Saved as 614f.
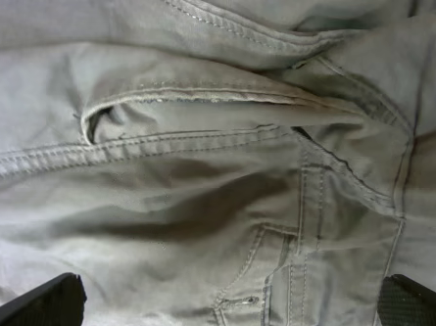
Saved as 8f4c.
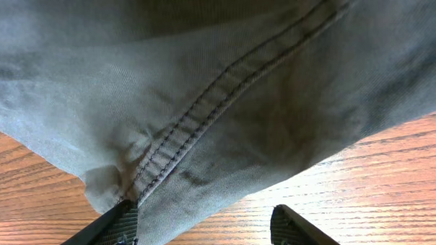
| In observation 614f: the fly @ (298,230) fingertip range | 9.6 cm |
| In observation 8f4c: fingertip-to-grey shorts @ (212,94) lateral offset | right 0.3 cm |
